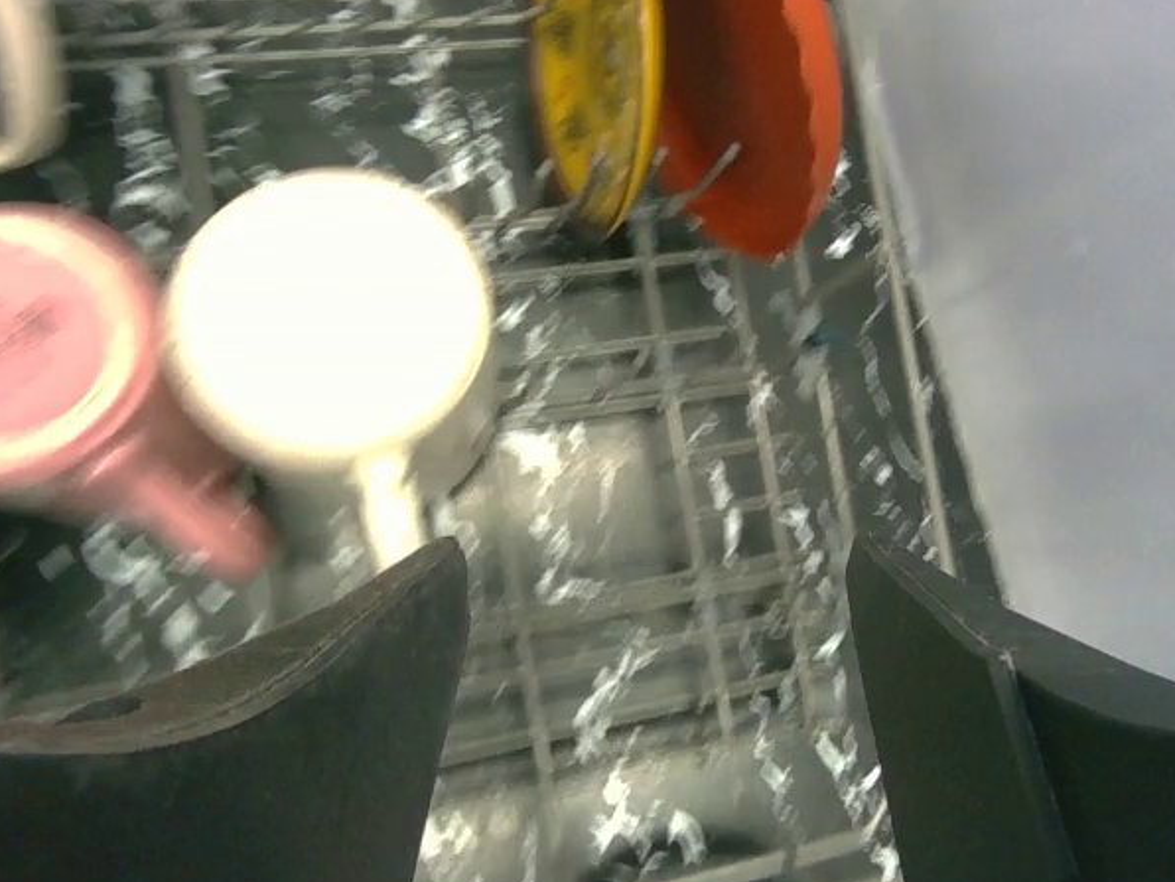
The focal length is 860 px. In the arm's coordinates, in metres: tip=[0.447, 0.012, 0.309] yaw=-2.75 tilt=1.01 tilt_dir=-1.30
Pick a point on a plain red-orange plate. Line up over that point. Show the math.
Plain red-orange plate: at (754, 91)
Spot straight below the gripper: (548, 555)
Offset right in the image: about 0.063 m
Offset up in the image: about 0.168 m
Image right, in the arm's axes = (cos(yaw), sin(yaw)) = (cos(-2.75), sin(-2.75)) = (-0.924, -0.382)
Image up, in the arm's axes = (-sin(yaw), cos(yaw)) = (0.382, -0.924)
Move = offset right * image right + offset up * image up = 0.063 * (-0.924, -0.382) + 0.168 * (0.382, -0.924) = (0.006, -0.179) m
Goal = tip + move = (0.447, 0.012) + (0.006, -0.179) = (0.453, -0.167) m
Length of the move = sqrt(0.006^2 + (-0.179)^2) = 0.179 m
Lined up already (within 0.02 m)? 0.179 >= 0.02, so no
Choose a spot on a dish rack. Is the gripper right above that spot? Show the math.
Dish rack: at (724, 425)
Spot straight below the gripper: (548, 555)
Offset right in the image: about 0.093 m
Offset up in the image: about 0.069 m
Image right, in the arm's axes = (cos(yaw), sin(yaw)) = (cos(-2.75), sin(-2.75)) = (-0.924, -0.382)
Image up, in the arm's axes = (-sin(yaw), cos(yaw)) = (0.382, -0.924)
Move = offset right * image right + offset up * image up = 0.093 * (-0.924, -0.382) + 0.069 * (0.382, -0.924) = (-0.060, -0.099) m
Goal = tip + move = (0.447, 0.012) + (-0.060, -0.099) = (0.387, -0.087) m
Length of the move = sqrt((-0.060)^2 + (-0.099)^2) = 0.116 m
Lined up (within 0.02 m)? 0.116 >= 0.02, so no
